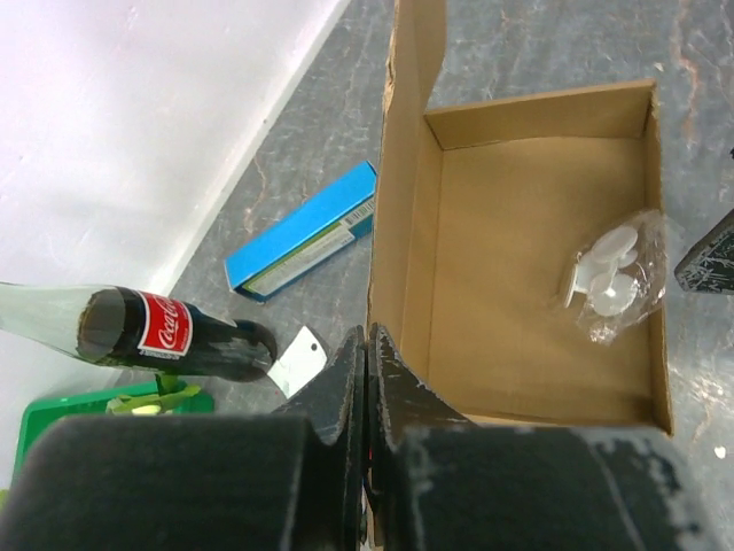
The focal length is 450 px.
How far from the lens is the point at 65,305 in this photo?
29.9cm

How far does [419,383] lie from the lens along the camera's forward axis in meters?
0.09

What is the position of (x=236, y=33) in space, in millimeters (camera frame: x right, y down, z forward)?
(-162, -286, 525)

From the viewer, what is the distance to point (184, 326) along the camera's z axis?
36.3 cm

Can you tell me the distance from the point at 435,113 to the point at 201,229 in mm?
338

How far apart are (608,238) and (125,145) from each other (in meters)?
0.49

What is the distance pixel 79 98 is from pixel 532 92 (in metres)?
0.45

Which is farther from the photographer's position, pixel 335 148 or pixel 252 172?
pixel 252 172

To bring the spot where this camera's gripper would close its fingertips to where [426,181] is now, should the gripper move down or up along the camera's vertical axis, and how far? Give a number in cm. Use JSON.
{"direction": "up", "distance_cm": 10.9}

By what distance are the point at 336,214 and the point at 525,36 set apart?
273mm

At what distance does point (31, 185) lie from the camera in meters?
0.44

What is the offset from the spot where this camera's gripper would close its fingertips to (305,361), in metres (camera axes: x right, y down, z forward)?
(-0.067, 0.066, 0.305)

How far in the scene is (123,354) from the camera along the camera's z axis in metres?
0.33

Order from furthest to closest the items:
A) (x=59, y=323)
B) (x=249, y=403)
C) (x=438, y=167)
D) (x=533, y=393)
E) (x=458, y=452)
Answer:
(x=249, y=403) → (x=438, y=167) → (x=533, y=393) → (x=59, y=323) → (x=458, y=452)

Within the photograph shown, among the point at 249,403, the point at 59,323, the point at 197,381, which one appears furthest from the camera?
the point at 197,381

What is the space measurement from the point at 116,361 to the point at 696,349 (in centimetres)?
43.0

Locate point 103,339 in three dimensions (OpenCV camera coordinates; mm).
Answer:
(-190, 44, 314)

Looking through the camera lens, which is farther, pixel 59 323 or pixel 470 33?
pixel 470 33

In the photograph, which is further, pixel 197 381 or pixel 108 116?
pixel 197 381

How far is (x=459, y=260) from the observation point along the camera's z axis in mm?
423

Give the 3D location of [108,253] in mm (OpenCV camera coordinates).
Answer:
(-313, -28, 525)

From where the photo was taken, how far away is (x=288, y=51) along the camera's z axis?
586mm

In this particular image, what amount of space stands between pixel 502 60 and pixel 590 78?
0.299 ft

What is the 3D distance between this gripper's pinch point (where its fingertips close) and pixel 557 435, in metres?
0.12

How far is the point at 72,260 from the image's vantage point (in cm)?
49.8

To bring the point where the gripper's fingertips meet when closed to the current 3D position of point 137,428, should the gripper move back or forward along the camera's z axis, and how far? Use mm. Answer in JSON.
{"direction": "back", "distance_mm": 116}

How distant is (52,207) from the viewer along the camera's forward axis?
459 mm
